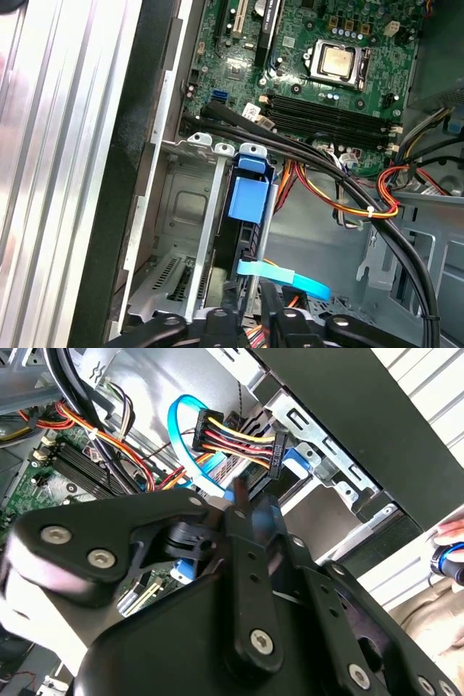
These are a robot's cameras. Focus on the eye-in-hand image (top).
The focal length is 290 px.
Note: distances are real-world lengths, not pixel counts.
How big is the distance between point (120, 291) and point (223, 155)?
0.103m

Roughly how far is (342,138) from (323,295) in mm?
193

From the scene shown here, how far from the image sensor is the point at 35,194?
33.3 centimetres

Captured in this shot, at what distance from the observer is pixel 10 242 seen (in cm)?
33.3

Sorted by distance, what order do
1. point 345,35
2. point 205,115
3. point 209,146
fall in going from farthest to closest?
point 345,35 > point 205,115 > point 209,146

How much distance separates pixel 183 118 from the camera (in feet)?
0.981

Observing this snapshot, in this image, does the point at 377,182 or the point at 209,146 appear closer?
the point at 209,146

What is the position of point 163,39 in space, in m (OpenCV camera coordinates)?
(-0.039, -0.078, 0.162)

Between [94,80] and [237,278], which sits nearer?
[237,278]

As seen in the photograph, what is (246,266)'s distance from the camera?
171mm

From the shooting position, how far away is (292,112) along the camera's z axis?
31.7cm

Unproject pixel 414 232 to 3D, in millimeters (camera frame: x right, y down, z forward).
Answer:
(178, 54, 277)

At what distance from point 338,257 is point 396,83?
0.213m

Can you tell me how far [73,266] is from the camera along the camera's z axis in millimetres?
333

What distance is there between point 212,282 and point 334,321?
3.70 inches

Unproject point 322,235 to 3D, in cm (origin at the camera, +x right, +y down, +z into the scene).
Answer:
(10.7, 7.0, 34.1)

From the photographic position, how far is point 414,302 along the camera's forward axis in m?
0.296

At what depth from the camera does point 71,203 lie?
1.095 ft

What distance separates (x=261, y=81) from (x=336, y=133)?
10.2 cm

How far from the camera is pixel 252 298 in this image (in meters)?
0.190

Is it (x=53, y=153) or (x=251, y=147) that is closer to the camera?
(x=251, y=147)

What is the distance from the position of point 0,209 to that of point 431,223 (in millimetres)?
453

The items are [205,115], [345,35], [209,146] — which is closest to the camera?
[209,146]
